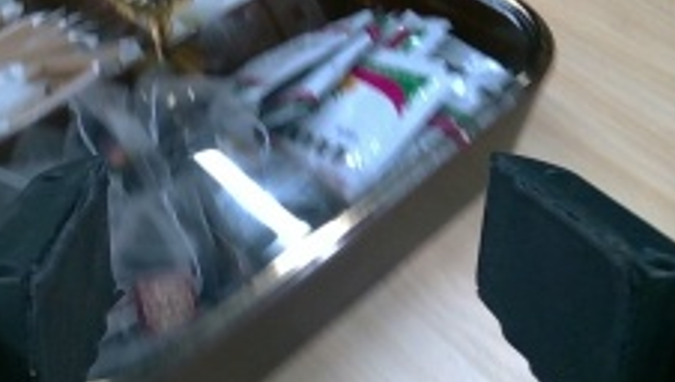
Seen from the camera, the spot at (168, 153) lies at a depth of 9.6 inches.
Of the spot at (330, 296) and the spot at (592, 58), the camera is closer to the spot at (330, 296).
Measured from the camera, the spot at (524, 329) is 3.7 inches away.
The distance from the camera to the spot at (458, 94) exceeds that to the spot at (210, 287) by 2.3 inches.
From where the picture was taken, the spot at (440, 120) is about 10.5 inches away.
The spot at (524, 329) lies at a distance from the spot at (458, 94) of about 7.5 inches.
